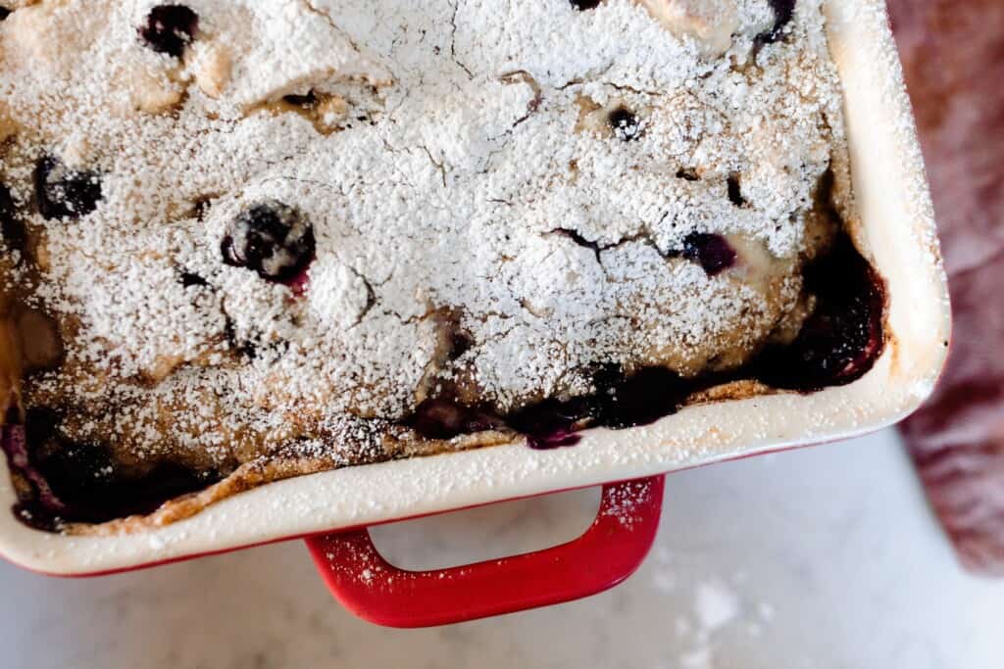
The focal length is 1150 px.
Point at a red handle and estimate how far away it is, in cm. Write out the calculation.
Position in the image: (496, 578)
Endpoints: (336, 596), (653, 539)
Size in pixels = sqrt((653 - 336)**2 + (596 - 539)**2) = 322 px
Physical size ~ 8.0 cm
Distance from the camera = focal length * physical size / size in pixels = 1150 * 8.0 / 322 = 28.6 cm
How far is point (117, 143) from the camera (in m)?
0.281
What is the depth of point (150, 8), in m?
0.275
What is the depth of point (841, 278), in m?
0.300
